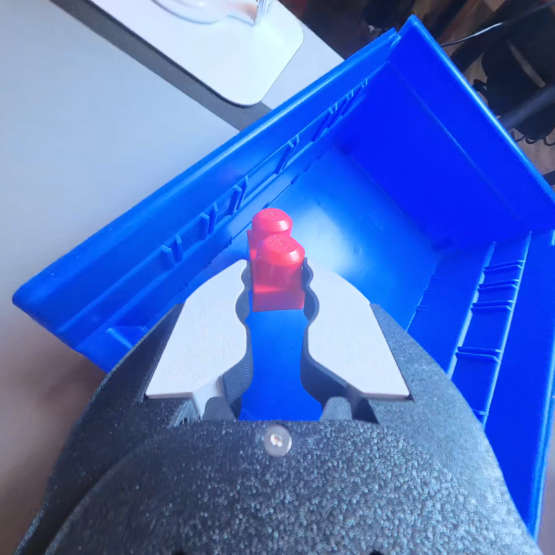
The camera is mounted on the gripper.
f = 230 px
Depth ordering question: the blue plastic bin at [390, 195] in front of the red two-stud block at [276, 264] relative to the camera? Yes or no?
no
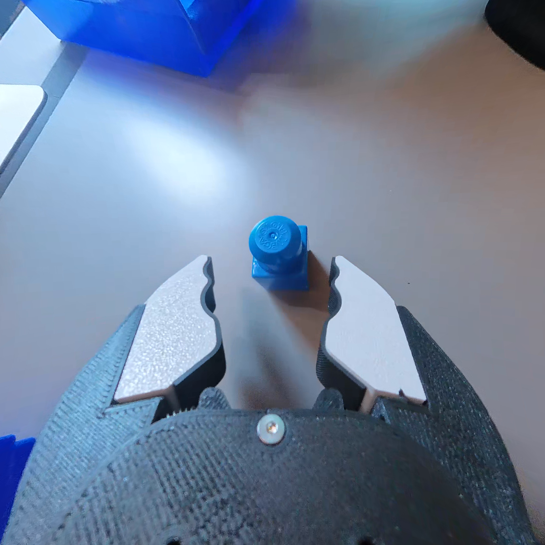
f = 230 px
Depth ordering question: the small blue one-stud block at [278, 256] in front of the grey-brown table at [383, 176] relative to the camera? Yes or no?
yes
